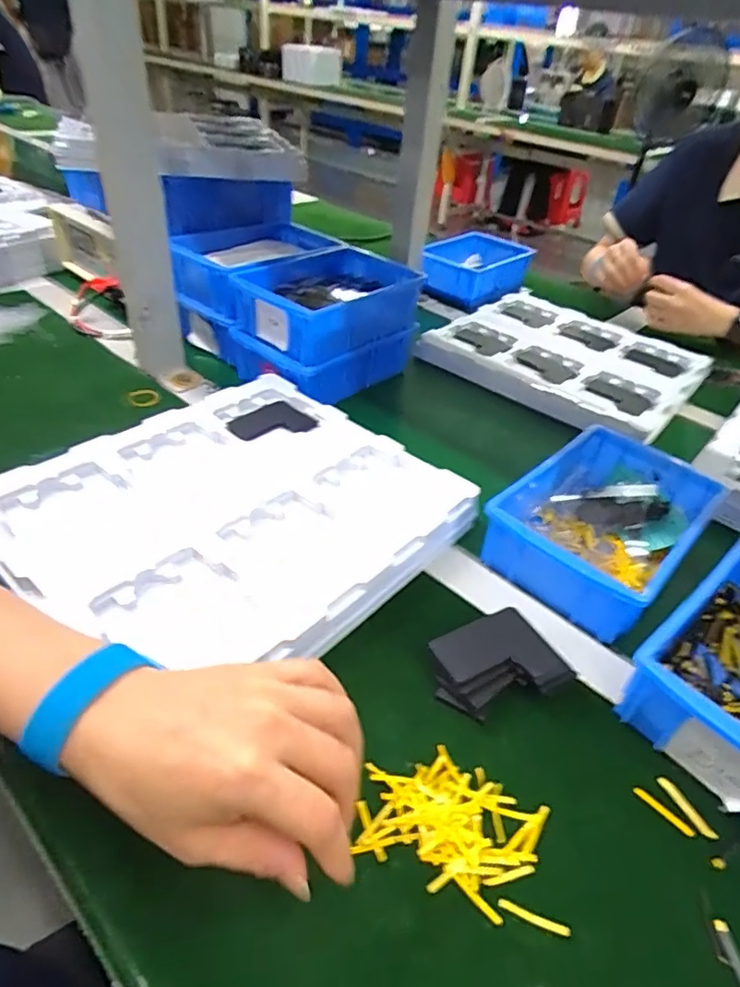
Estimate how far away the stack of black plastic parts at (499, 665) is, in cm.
38.6
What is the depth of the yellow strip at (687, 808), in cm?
34.0
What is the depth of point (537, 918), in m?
0.286
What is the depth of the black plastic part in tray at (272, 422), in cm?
56.9
